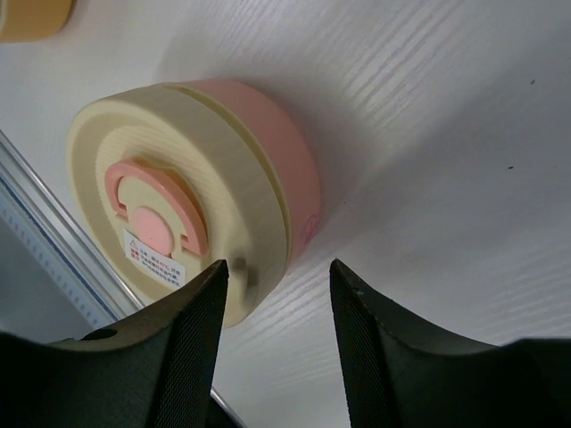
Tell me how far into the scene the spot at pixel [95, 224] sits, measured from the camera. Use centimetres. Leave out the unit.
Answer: 18.6
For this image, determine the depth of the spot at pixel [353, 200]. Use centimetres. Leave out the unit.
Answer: 17.4
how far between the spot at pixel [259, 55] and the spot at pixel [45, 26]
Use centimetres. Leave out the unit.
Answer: 14.5
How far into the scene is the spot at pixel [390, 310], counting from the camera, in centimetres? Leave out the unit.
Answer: 9.1
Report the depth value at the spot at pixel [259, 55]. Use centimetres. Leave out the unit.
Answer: 16.7
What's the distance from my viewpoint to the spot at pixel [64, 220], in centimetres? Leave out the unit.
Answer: 34.5
